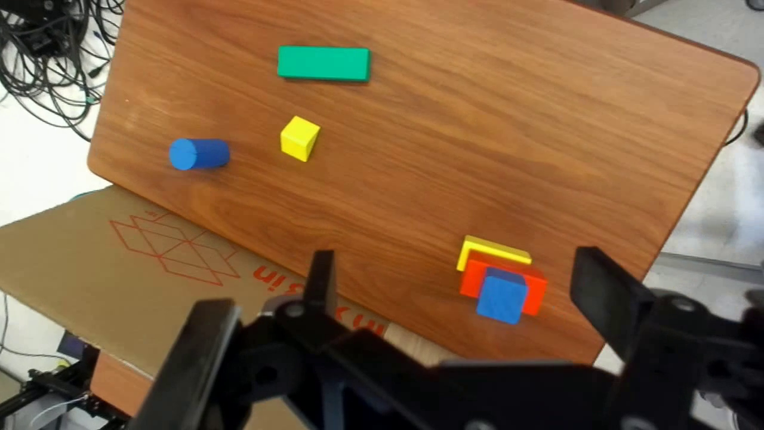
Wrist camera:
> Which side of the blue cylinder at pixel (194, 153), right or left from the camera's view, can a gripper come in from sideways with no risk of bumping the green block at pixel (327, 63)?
left
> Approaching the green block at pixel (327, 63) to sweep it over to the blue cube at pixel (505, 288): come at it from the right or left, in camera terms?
left
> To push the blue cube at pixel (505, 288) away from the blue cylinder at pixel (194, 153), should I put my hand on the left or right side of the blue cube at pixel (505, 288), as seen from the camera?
left
